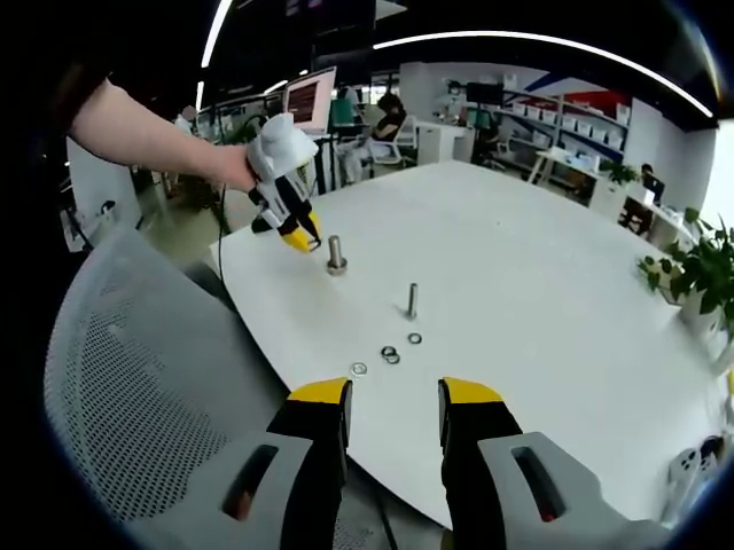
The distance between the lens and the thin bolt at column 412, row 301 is 32.4 centimetres.
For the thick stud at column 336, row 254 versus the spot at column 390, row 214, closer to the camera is the thick stud at column 336, row 254.
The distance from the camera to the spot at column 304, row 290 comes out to 38.8 centimetres.
